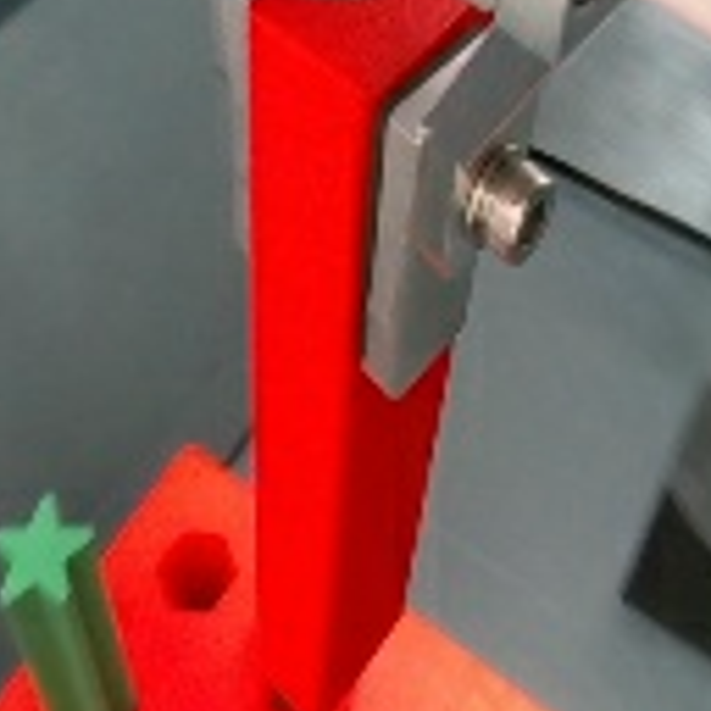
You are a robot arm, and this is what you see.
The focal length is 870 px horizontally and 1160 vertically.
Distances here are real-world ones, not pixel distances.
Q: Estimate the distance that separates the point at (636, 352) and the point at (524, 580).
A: 154 millimeters.
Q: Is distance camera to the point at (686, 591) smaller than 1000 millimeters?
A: Yes.
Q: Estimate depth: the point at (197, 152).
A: 495 millimeters.
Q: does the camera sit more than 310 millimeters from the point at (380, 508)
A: No.
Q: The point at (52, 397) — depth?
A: 424 millimeters.
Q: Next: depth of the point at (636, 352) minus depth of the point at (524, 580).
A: 91 millimeters.
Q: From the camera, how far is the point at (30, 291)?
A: 422 millimeters.
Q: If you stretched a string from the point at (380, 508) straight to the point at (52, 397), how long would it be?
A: 286 millimeters.
